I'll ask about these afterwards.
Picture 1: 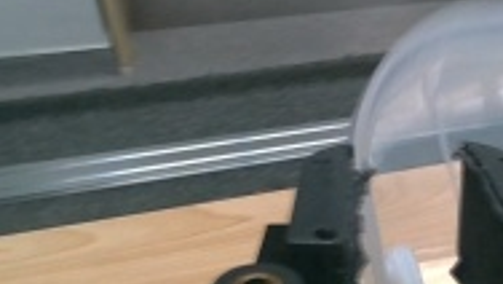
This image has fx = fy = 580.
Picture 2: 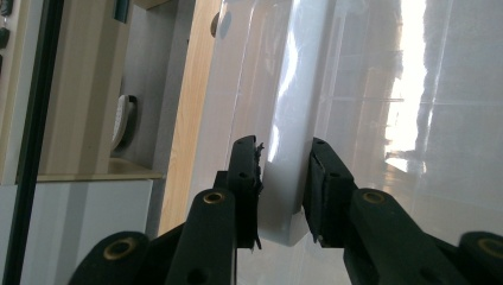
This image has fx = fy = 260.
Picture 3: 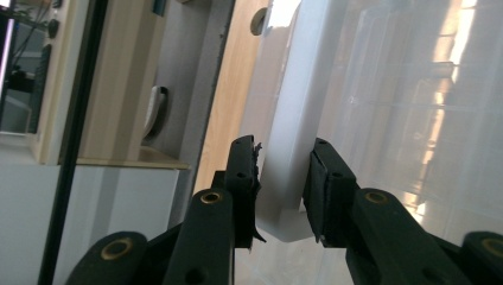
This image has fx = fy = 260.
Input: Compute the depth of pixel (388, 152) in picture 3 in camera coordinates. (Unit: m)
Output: 0.28
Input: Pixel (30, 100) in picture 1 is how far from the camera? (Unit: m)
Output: 1.36
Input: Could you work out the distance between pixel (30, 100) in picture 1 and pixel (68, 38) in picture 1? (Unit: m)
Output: 0.16
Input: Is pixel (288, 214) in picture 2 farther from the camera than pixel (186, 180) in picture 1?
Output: No
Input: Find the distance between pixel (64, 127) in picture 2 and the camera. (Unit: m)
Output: 1.17
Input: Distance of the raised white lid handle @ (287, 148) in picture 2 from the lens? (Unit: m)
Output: 0.10
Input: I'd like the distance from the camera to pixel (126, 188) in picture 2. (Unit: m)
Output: 1.39
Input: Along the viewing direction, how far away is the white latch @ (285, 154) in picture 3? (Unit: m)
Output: 0.10
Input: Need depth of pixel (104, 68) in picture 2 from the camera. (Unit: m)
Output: 1.26
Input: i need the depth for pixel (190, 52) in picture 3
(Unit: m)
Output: 1.76
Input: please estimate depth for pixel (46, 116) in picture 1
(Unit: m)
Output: 1.33
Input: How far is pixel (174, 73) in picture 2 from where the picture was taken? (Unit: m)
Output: 1.60
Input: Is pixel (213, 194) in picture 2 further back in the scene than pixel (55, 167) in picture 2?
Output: No
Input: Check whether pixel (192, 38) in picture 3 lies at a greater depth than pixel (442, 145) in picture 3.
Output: Yes
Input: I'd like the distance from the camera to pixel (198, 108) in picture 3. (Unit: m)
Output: 1.62
